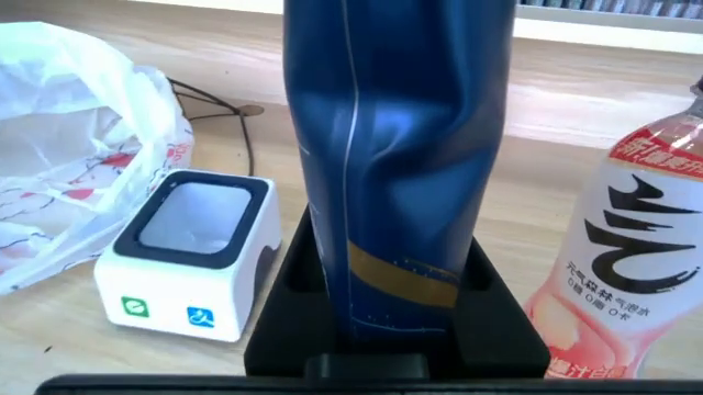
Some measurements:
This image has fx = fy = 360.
The depth of the blue pouch at (401,154) is 0.049 metres.
Looking through the camera, the drink bottle at (626,263) is about 0.151 metres away.
The spot at (198,52) appears at a camera distance of 0.572 metres.
The 3D distance between the blue pouch at (401,154) and the drink bottle at (626,263) comes to 0.154 metres.
Between the spot at (415,93) and the spot at (231,326), the more distant from the lens is the spot at (231,326).
The spot at (49,26) has a depth from the camera of 0.393 metres.
The spot at (601,35) is at a depth of 0.361 metres.
